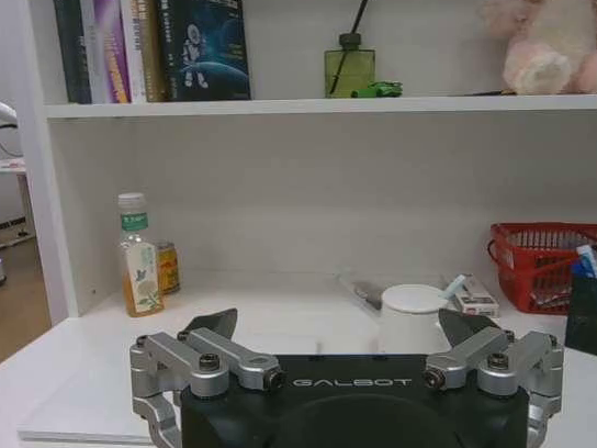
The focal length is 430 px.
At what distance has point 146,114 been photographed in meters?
0.636

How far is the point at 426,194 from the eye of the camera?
834 millimetres

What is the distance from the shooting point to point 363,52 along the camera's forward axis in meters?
0.748

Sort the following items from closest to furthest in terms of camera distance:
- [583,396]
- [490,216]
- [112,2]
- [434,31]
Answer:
[583,396], [112,2], [434,31], [490,216]

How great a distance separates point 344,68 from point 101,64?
402 mm

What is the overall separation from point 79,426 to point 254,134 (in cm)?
57.1

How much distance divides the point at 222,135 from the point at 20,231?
4.223 meters

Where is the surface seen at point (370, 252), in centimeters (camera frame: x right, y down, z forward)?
(14.7, 5.7, 88.0)

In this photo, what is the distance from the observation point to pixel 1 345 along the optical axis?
2.193 m

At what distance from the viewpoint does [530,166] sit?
791 millimetres

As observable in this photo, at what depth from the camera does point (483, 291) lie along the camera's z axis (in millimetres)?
734

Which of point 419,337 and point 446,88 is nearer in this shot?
point 419,337

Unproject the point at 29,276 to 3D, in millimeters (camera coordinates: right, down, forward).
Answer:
(-1902, 369, 3123)

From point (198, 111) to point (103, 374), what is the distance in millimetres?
361

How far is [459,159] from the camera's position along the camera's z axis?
0.808m

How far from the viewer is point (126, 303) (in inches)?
28.91

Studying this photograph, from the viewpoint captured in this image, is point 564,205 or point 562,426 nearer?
point 562,426

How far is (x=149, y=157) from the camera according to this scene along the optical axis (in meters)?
0.903

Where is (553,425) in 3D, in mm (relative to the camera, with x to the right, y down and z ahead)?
(273, 216, 451)

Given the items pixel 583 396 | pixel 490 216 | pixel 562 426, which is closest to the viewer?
pixel 562 426

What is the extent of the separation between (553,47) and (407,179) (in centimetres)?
32.3

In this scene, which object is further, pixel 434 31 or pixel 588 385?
pixel 434 31

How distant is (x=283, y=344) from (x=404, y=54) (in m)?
0.550
